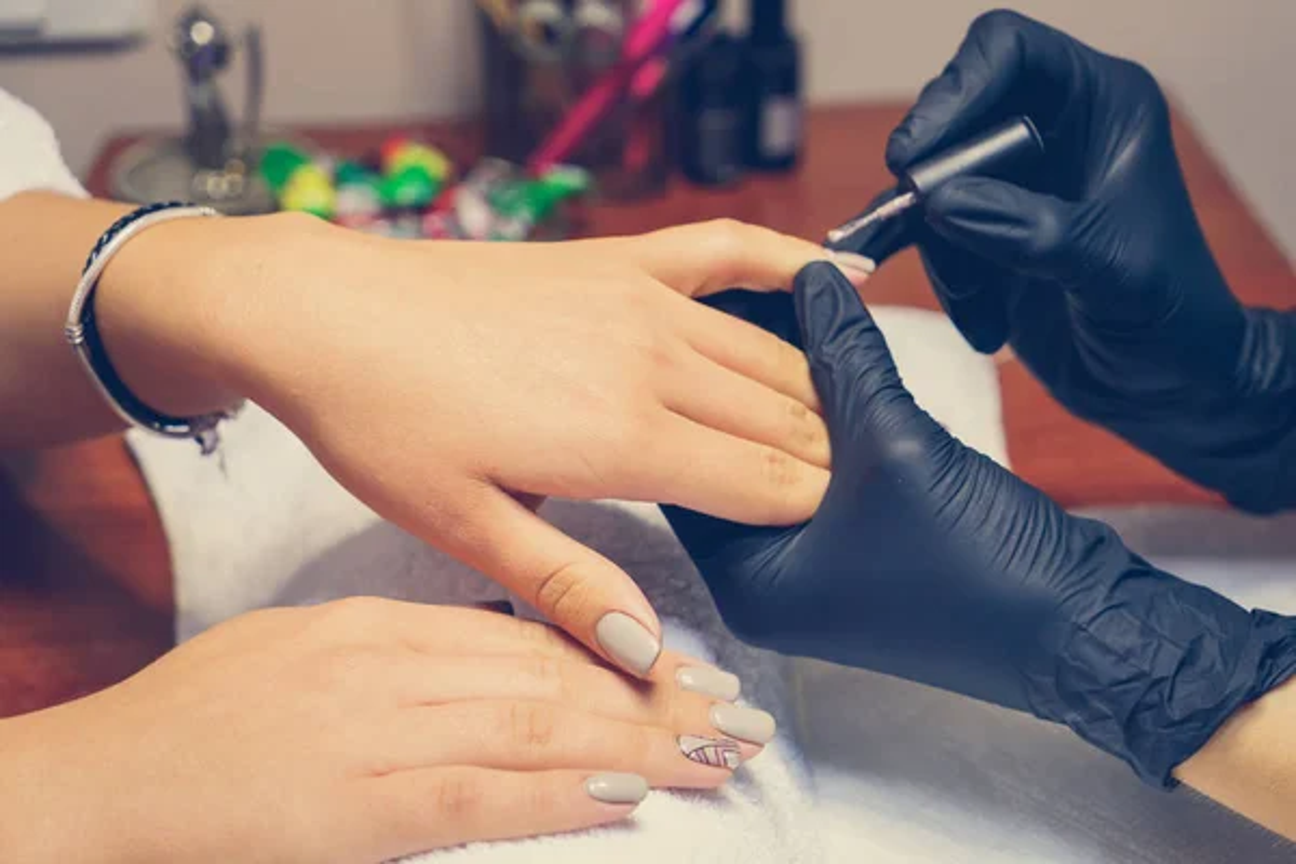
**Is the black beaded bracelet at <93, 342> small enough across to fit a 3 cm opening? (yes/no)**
No.

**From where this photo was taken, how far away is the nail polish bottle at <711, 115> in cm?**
Looks like 69.4 cm.

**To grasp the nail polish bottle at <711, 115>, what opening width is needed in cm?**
It measures about 2.3 cm.

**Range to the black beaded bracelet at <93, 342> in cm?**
47.4 cm from the camera.

